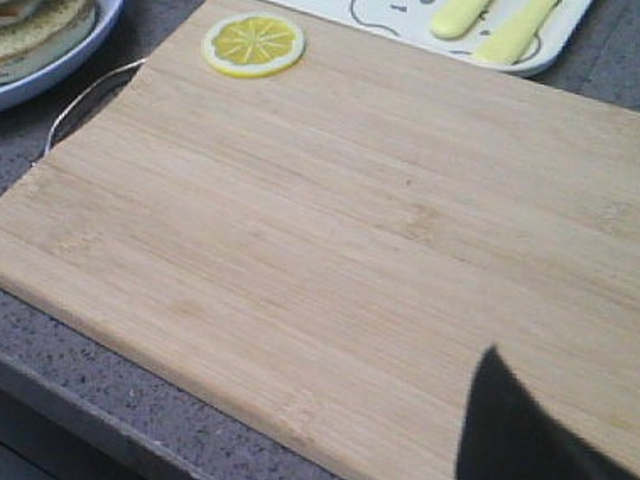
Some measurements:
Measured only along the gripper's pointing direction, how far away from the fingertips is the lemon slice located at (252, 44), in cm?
About 38.0cm.
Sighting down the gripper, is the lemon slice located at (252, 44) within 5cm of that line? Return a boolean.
True
